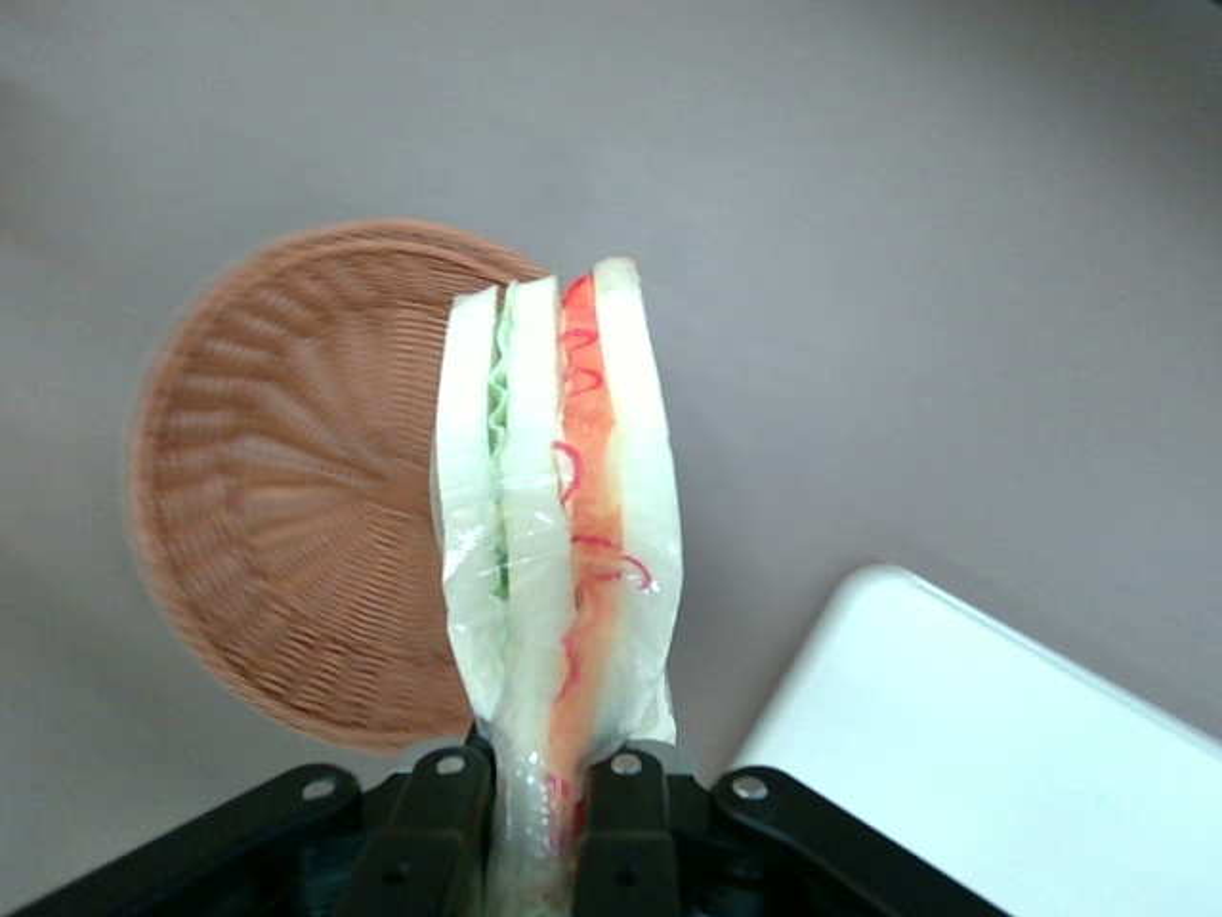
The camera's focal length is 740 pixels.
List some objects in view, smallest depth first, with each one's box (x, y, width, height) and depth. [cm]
- brown wicker basket: [130, 222, 414, 529], 43.9 cm
- white rectangular board: [737, 565, 485, 352], 47.0 cm

